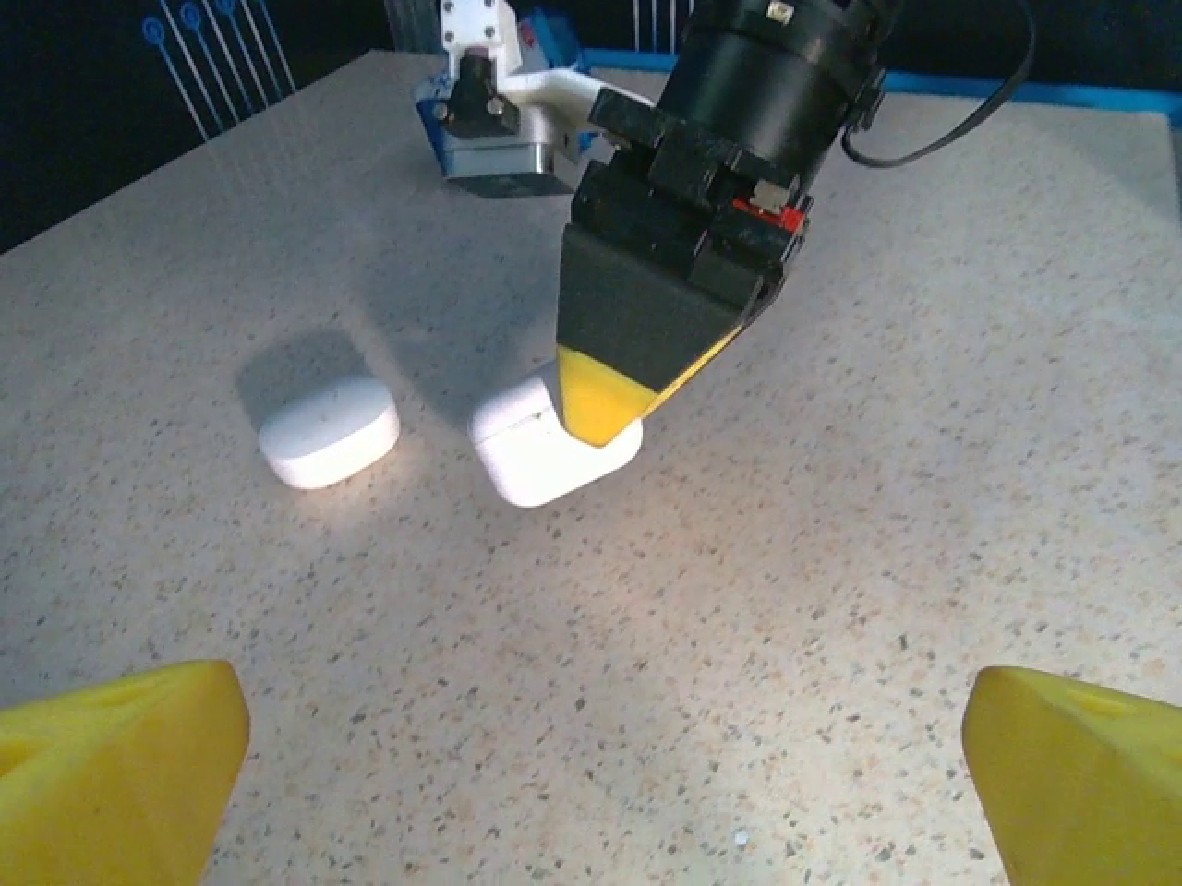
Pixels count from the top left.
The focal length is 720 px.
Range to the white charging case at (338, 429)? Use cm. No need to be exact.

30cm

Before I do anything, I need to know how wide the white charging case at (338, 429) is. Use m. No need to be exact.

0.04m

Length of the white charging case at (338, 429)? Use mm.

57mm

